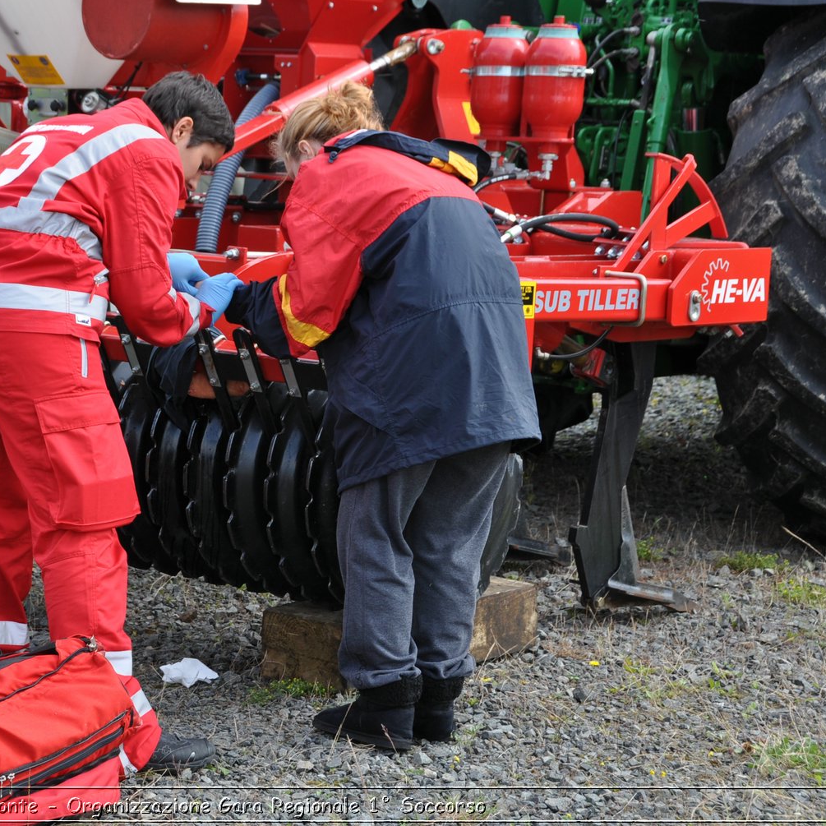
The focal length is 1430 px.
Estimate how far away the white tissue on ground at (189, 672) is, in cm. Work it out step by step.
Edge pixels: (164, 682), (212, 670)
Physical span: about 12.4 cm
Span in pixels = sqrt((212 - 164)^2 + (682 - 670)^2) = 49 px
Depth = focal length * physical span / span in pixels = 1430 * 12.4 / 49 = 361.9 cm
